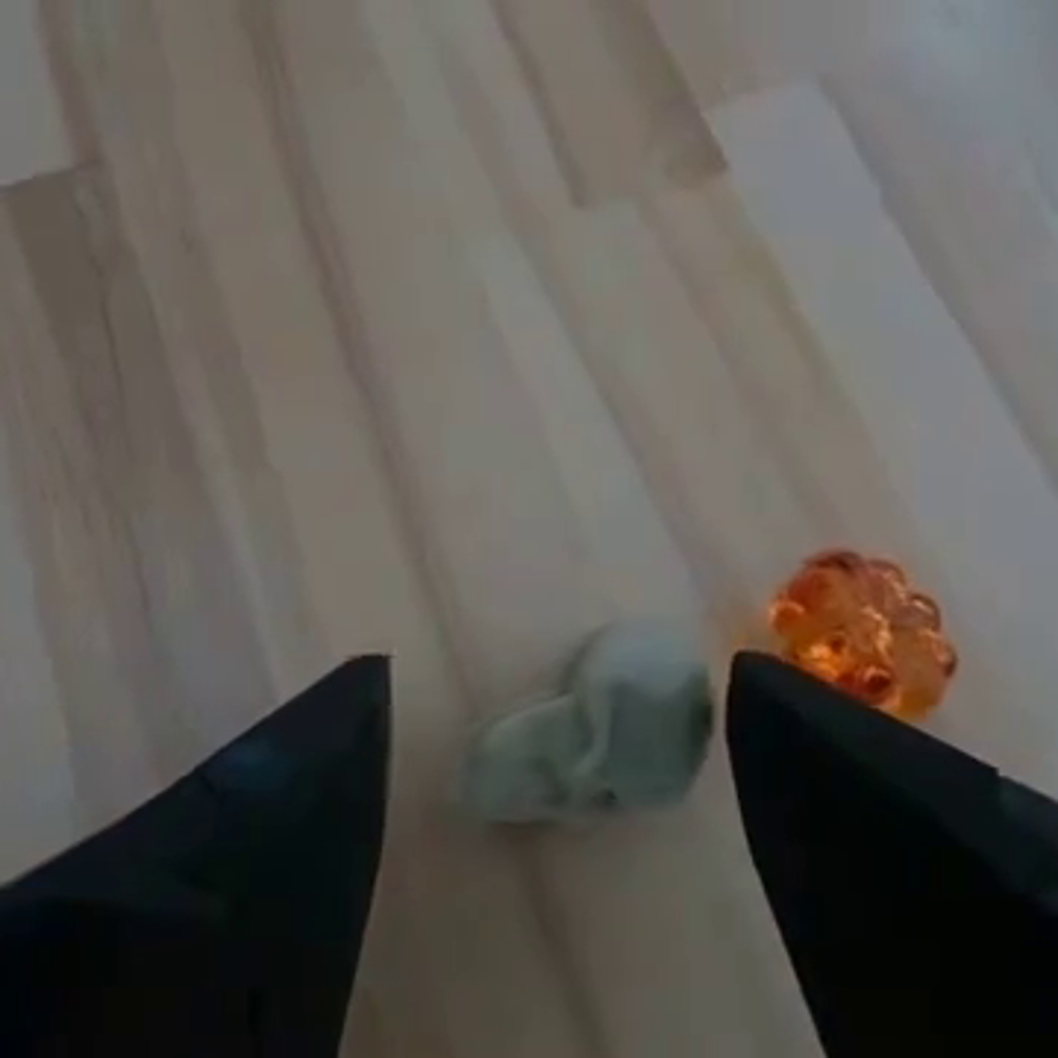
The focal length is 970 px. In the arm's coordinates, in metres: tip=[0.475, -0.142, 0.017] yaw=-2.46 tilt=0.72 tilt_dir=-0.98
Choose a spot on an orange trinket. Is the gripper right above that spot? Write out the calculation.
Orange trinket: at (868, 630)
Spot straight below the gripper: (534, 715)
Gap right in the image ≈ 0.042 m
Gap up in the image ≈ 0.010 m
Image right, in the arm's axes = (cos(yaw), sin(yaw)) = (cos(-2.46), sin(-2.46)) = (-0.777, -0.630)
Image up, in the arm's axes = (-sin(yaw), cos(yaw)) = (0.630, -0.777)
Move = gap right × image right + gap up × image up = 0.042 × (-0.777, -0.630) + 0.010 × (0.630, -0.777) = (-0.026, -0.034) m
Target = tip + move = (0.475, -0.142) + (-0.026, -0.034) = (0.449, -0.176) m
Distance to move = √((-0.026)² + (-0.034)²) = 0.043 m
Lined up (within 0.02 m)? 0.043 ≥ 0.02, so no
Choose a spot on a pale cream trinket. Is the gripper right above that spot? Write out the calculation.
Pale cream trinket: at (589, 730)
Spot straight below the gripper: (534, 715)
Gap right in the image ≈ 0.006 m
Gap up in the image ≈ -0.002 m
Image right, in the arm's axes = (cos(yaw), sin(yaw)) = (cos(-2.46), sin(-2.46)) = (-0.777, -0.630)
Image up, in the arm's axes = (-sin(yaw), cos(yaw)) = (0.630, -0.777)
Move = gap right × image right + gap up × image up = 0.006 × (-0.777, -0.630) + (-0.002) × (0.630, -0.777) = (-0.006, -0.002) m
Target = tip + move = (0.475, -0.142) + (-0.006, -0.002) = (0.469, -0.144) m
Distance to move = √((-0.006)² + (-0.002)²) = 0.006 m
Lined up (within 0.02 m)? 0.006 < 0.02, so yes
